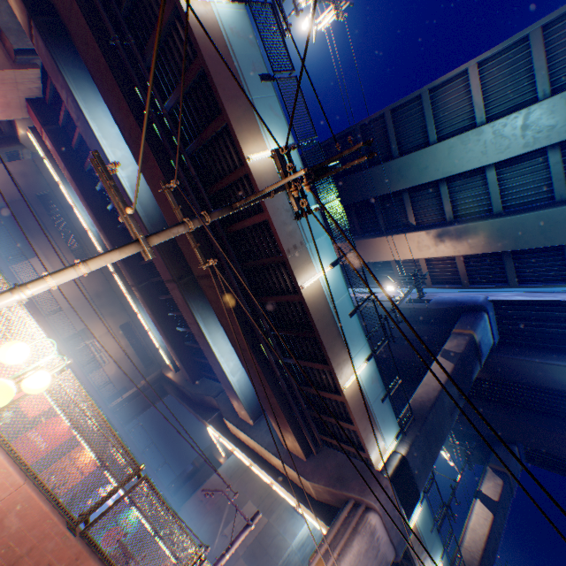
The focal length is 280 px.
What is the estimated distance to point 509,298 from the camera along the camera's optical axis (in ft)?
70.2

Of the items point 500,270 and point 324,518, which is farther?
point 500,270

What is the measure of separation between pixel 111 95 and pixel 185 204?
5.02m

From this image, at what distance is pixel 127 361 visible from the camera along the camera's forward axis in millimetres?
44188

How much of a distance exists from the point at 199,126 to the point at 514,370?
2723cm

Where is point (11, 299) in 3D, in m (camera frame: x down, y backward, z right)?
(0.22, -3.84, -3.69)

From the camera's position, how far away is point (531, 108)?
14.0m

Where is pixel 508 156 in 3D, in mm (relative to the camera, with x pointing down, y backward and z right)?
(-6885, -15461, 12345)

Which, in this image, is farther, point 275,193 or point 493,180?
point 493,180

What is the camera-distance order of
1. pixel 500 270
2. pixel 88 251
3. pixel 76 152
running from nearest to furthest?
pixel 500 270, pixel 76 152, pixel 88 251

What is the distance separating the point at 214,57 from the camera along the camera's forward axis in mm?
9172

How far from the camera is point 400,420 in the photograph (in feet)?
48.9

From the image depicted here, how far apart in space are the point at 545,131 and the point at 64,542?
22448 millimetres

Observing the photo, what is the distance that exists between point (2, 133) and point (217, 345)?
3113 centimetres

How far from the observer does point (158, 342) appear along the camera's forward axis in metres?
31.9

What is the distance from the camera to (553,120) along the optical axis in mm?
13719

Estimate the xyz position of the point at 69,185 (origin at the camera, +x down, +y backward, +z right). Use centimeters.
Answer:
(-942, -2727, -2058)

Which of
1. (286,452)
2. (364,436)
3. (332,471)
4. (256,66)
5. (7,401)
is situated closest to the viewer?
(7,401)

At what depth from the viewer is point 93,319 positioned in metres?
41.4

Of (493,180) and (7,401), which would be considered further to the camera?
(493,180)

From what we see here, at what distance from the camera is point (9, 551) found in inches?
167

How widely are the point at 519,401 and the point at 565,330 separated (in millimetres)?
8595

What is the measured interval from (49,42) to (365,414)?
2333 centimetres
